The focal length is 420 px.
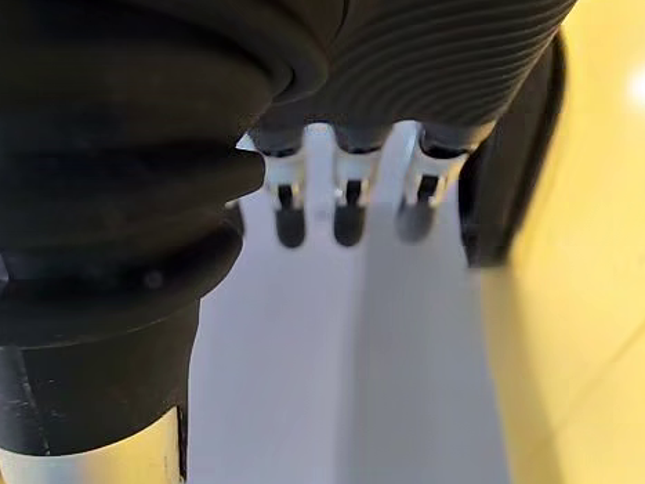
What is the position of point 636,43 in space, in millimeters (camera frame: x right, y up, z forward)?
(136, 85, 200)

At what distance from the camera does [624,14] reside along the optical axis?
8.10 inches

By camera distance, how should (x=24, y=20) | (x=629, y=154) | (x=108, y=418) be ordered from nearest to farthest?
(x=24, y=20)
(x=108, y=418)
(x=629, y=154)

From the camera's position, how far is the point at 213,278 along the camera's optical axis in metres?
0.062

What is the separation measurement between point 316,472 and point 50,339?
2.167 ft

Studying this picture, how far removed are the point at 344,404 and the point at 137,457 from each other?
62.7cm

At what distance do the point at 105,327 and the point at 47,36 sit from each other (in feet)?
0.103

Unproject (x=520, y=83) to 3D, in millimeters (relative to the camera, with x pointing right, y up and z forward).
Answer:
(40, 32, 93)

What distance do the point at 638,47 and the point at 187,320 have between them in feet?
0.747

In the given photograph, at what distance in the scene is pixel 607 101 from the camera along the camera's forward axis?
22.1 centimetres

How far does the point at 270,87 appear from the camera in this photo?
65 mm

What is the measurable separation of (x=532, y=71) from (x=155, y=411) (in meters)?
0.291

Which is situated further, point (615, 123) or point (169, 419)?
point (615, 123)

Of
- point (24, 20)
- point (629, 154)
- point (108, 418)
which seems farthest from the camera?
point (629, 154)

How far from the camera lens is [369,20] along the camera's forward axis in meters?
0.070

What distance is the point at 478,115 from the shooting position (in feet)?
0.320

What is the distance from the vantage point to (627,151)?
0.688ft

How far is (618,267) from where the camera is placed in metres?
0.218

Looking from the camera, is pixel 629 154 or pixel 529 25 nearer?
pixel 529 25

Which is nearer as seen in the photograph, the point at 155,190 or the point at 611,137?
the point at 155,190

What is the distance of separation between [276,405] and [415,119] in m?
0.643

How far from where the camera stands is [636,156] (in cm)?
20.4

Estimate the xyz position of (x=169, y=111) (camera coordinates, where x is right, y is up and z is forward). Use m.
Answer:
(-0.018, 0.015, 0.050)
